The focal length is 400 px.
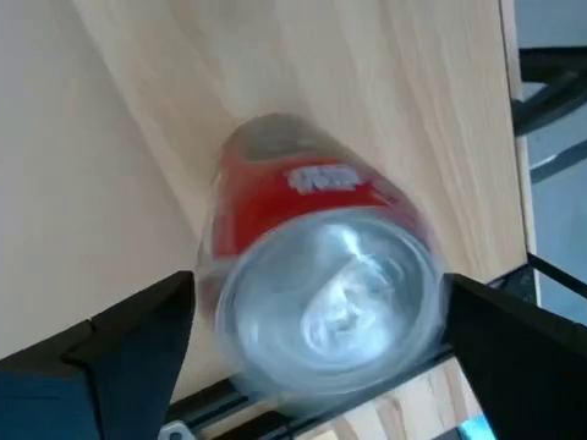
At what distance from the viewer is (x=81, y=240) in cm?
23.5

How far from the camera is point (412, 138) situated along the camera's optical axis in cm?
21.8

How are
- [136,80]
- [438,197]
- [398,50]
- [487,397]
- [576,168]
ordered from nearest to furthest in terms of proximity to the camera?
[487,397] < [136,80] < [398,50] < [438,197] < [576,168]

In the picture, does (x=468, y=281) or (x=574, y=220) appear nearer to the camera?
(x=468, y=281)

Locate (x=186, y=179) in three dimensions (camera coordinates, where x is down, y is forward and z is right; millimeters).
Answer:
(-21, 206, -56)

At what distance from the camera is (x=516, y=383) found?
0.078 metres

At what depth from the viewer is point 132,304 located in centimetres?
8.0

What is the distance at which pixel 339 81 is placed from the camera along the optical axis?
19.7 centimetres

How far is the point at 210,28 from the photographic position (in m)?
0.174

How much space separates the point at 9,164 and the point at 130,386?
197 mm

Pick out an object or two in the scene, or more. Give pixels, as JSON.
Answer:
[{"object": "red can", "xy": [307, 183]}]

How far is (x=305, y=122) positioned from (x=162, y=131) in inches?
2.74

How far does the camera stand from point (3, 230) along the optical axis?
0.221 meters

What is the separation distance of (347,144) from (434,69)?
0.194 feet

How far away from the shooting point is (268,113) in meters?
0.194

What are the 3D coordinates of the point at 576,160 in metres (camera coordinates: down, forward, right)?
(-0.196, 1.328, 0.936)

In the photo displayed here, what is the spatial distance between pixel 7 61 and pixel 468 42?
0.774 feet

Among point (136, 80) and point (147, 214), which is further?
point (147, 214)
